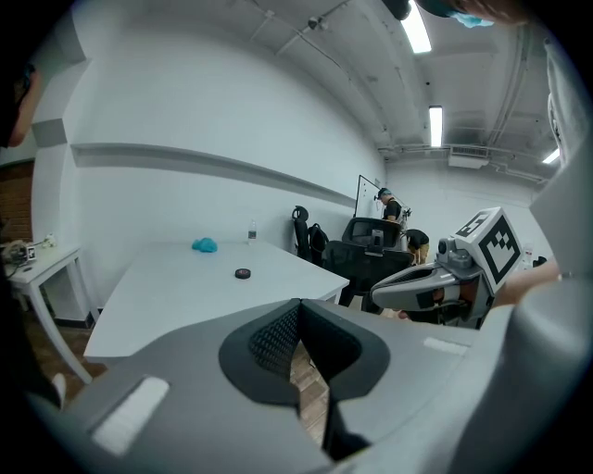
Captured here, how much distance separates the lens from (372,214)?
221.1 cm

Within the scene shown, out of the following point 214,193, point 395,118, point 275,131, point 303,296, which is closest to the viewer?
point 303,296

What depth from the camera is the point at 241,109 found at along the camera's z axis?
987 mm

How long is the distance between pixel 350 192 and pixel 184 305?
2.608 meters

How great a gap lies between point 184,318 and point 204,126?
1.323 meters

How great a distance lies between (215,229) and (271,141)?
1.034 m

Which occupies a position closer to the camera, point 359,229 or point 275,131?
point 359,229

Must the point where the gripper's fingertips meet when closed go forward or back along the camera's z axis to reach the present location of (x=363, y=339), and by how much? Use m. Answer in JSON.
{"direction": "back", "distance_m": 0.059}

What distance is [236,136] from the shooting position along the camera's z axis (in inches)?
40.83

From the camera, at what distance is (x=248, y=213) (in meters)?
1.395

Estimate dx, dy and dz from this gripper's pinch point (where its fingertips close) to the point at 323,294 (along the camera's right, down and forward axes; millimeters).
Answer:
(98, 198, 442)

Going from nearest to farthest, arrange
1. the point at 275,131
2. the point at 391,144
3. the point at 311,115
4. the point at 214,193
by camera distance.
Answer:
the point at 214,193, the point at 275,131, the point at 311,115, the point at 391,144

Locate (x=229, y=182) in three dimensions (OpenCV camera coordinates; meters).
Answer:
(-0.657, -0.496, 1.208)

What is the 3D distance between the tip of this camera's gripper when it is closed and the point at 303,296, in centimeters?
45.4

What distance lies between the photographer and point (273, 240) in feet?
5.438

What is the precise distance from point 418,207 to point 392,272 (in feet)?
12.020

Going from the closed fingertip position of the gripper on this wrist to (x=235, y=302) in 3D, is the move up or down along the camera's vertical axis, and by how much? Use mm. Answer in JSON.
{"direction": "down", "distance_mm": 176}

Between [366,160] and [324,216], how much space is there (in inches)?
68.83

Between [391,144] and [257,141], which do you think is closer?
[257,141]

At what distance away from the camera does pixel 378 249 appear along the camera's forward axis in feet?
2.088

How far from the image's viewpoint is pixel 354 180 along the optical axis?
95.23 inches

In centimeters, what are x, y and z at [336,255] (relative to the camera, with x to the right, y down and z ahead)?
(22.4, 11.9, 79.8)

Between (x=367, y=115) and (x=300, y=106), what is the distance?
60.35 inches

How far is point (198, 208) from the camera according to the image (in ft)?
3.495

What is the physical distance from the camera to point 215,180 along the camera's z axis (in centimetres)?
111.9

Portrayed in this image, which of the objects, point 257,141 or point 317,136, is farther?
point 317,136

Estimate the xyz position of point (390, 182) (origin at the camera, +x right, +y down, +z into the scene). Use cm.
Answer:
(269.5, -152.9, 353.7)
